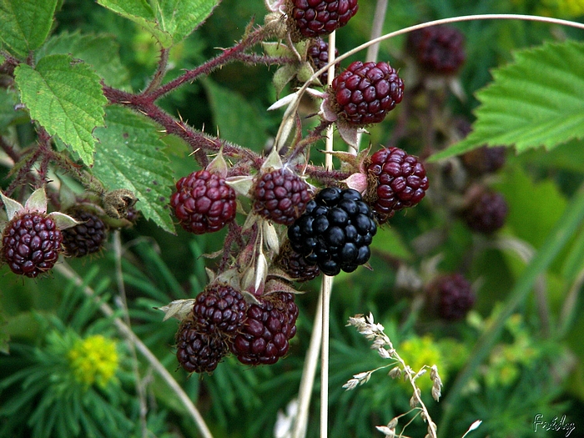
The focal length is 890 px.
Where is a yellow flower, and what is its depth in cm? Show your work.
Pixel: (93, 360)
Edge pixels: (91, 385), (96, 334)
Size in pixels = sqrt((96 - 91)^2 + (385 - 334)^2) = 51 px
Physical size: about 1.4 cm
Distance = focal length * physical size / size in pixels = 890 * 1.4 / 51 = 24.4 cm
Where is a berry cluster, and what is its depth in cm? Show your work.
Pixel: (235, 329)
Edge pixels: (176, 340), (297, 316)
Size in pixels = sqrt((297 - 176)^2 + (340 - 316)^2) = 123 px
Physical size: about 2.6 cm
Distance = focal length * physical size / size in pixels = 890 * 2.6 / 123 = 18.8 cm
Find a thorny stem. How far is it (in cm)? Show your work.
Pixel: (211, 63)
Edge pixels: (149, 98), (266, 32)
Size in pixels = sqrt((266 - 149)^2 + (98 - 32)^2) = 134 px
Physical size: about 3.0 cm
Distance = focal length * physical size / size in pixels = 890 * 3.0 / 134 = 19.9 cm
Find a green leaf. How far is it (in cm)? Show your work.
Pixel: (134, 162)
Edge pixels: (108, 108), (171, 232)
Size in pixels = sqrt((171 - 108)^2 + (232 - 108)^2) = 139 px
Physical size: about 3.3 cm
Distance = focal length * physical size / size in pixels = 890 * 3.3 / 139 = 21.1 cm
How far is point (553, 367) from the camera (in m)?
0.337
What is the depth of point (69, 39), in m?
0.236
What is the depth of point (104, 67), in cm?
23.7
